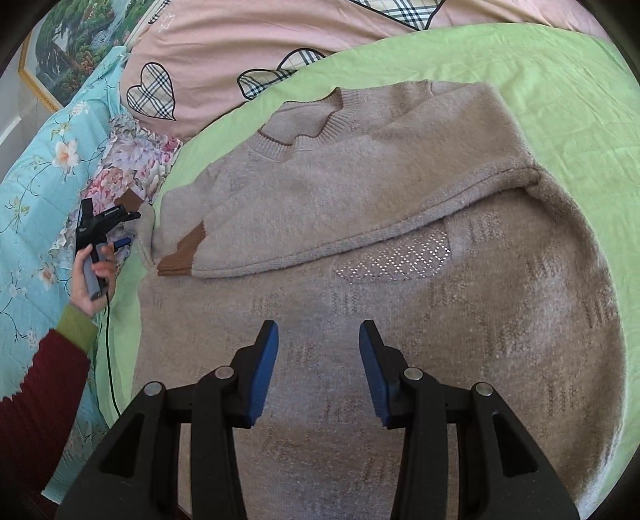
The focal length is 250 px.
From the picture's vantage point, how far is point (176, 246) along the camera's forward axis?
32.9 cm

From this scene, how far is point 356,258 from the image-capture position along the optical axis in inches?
7.02

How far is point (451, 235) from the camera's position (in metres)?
0.14

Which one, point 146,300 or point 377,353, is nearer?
point 377,353

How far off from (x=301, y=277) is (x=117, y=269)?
0.58 m

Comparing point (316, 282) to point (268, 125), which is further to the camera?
point (268, 125)

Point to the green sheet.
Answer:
(540, 79)

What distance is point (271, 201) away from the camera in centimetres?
24.6

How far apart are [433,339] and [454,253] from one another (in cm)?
5.5

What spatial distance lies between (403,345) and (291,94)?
43.1 centimetres

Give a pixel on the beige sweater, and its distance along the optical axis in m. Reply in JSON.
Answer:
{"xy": [359, 249], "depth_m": 0.181}

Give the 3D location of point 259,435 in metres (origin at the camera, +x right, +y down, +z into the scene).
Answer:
(-0.040, 0.118, 0.136)

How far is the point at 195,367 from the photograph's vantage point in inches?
7.54

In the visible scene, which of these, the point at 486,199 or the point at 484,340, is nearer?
the point at 484,340

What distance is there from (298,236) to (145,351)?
0.796ft

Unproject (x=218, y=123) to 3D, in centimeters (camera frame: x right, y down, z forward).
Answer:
(-22.9, -32.5, 47.0)

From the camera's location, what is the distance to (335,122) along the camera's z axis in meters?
0.26

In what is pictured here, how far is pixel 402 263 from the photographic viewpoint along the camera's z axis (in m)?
0.16

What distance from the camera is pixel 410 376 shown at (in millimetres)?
73
